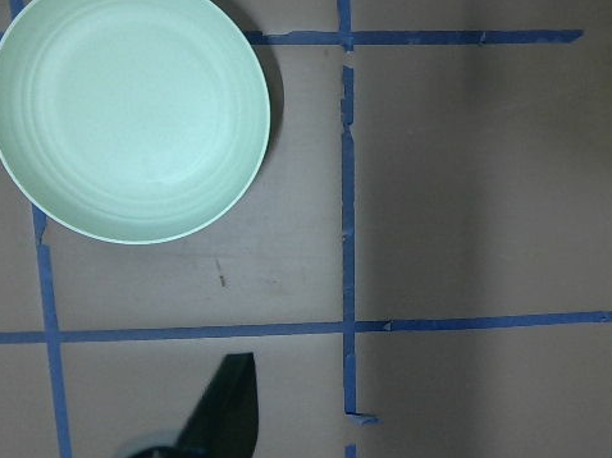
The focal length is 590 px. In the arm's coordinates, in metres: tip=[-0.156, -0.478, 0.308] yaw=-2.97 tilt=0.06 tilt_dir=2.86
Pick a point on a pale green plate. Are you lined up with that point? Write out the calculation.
Pale green plate: pixel (129, 106)
Where the gripper would land: (383, 170)
Error right in the image ≈ -0.192 m
Error up in the image ≈ 0.057 m
Image right, in the arm's axes = (cos(yaw), sin(yaw)) = (cos(-2.97), sin(-2.97)) = (-0.985, -0.171)
Image up, in the arm's axes = (-sin(yaw), cos(yaw)) = (0.171, -0.985)
Move = error right × image right + error up × image up = -0.192 × (-0.985, -0.171) + 0.057 × (0.171, -0.985) = (0.199, -0.023) m
Goal = tip + move = (-0.156, -0.478) + (0.199, -0.023) = (0.043, -0.501) m
Distance to move = √(0.199² + (-0.023)²) = 0.200 m
Lined up (within 0.02 m)? 0.200 ≥ 0.02, so no
